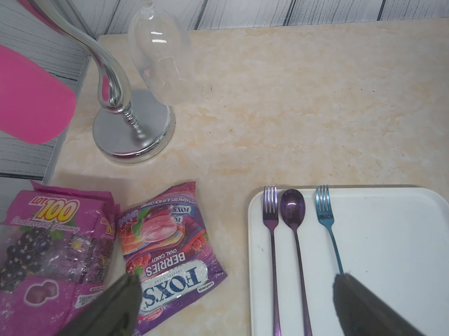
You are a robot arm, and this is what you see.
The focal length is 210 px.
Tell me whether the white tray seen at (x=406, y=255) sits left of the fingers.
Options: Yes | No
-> No
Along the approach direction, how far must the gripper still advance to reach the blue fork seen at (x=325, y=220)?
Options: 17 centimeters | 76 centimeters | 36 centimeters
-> 17 centimeters
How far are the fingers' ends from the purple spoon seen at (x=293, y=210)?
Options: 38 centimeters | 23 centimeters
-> 23 centimeters
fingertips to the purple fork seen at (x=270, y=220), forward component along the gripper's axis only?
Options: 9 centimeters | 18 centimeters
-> 18 centimeters
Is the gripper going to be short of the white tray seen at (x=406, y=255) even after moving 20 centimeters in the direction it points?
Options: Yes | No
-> No
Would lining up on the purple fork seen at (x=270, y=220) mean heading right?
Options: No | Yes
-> Yes
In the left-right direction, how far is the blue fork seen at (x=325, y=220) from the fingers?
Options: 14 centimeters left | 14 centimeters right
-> 14 centimeters right
